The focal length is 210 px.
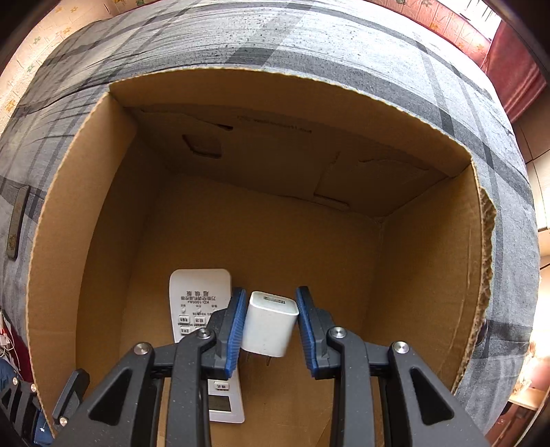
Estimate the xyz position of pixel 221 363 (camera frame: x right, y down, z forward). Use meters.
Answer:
(-0.018, 0.046, 0.067)

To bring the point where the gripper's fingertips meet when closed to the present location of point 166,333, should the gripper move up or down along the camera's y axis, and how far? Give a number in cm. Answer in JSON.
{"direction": "down", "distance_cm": 4.5}

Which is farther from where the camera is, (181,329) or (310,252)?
(310,252)

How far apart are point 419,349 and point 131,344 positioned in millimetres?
225

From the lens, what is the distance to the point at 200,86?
8.0 centimetres

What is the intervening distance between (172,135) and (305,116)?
0.094 meters

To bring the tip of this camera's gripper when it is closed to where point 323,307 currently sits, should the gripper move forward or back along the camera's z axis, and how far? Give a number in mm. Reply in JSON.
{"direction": "forward", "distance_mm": 30}

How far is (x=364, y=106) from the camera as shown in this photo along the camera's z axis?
72mm

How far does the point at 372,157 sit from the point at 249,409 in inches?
8.31

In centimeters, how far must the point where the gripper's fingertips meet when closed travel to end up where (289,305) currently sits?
2.3

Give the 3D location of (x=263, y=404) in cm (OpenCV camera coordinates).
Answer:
(-0.6, 14.3, 14.1)

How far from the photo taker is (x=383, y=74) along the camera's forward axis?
0.213 m

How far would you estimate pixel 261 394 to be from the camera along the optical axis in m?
0.143

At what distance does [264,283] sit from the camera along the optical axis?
16.2cm

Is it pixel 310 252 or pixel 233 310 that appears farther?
pixel 310 252

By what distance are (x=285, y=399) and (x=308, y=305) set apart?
11.1 centimetres

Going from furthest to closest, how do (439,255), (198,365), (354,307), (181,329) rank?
(354,307)
(181,329)
(439,255)
(198,365)

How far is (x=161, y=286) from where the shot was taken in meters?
0.160

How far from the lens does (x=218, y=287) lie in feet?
0.452

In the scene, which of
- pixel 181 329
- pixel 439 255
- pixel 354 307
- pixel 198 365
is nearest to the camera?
pixel 198 365

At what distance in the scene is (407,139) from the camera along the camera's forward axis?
78mm

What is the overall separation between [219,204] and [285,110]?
0.106 m

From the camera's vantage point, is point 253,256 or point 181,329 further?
point 253,256

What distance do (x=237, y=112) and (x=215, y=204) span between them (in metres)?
0.092

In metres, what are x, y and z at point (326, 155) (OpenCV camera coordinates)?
(0.032, -0.048, 0.114)

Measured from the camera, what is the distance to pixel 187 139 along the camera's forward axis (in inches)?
5.08

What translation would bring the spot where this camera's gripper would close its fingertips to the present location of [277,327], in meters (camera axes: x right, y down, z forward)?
(0.002, 0.008, -0.030)
